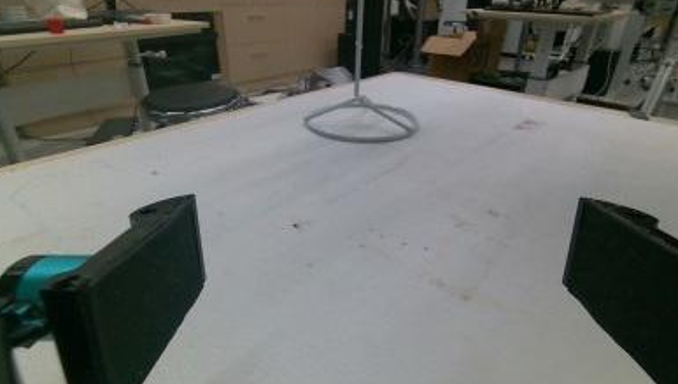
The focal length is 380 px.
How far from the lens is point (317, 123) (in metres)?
0.460

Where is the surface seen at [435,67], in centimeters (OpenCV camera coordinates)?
(57.7, -74.5, 226.1)

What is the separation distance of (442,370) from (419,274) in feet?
0.209

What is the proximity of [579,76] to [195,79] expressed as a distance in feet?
8.430

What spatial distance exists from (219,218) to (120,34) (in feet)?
4.469

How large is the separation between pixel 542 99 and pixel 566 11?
59.53 inches

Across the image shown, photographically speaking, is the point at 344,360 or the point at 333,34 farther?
the point at 333,34

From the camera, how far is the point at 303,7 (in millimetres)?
3065

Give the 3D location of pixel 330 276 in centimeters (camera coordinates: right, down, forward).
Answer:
(-0.5, 4.9, 22.2)

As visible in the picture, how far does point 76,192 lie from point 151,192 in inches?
2.35

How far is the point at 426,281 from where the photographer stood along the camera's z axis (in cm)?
21.8

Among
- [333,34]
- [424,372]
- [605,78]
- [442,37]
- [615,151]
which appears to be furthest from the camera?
[333,34]

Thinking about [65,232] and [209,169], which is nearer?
[65,232]

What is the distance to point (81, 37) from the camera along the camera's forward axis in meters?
1.207

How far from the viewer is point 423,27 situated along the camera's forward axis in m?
3.306

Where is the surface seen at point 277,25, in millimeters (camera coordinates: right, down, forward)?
(-479, -1304, 2975)

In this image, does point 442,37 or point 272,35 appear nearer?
point 442,37

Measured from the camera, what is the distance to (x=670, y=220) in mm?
282

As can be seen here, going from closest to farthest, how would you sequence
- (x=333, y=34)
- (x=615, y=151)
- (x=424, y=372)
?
(x=424, y=372), (x=615, y=151), (x=333, y=34)

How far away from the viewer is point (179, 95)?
4.189 feet

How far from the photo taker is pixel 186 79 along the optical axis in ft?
9.037

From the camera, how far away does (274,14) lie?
2.930m

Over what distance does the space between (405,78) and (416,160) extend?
0.367m
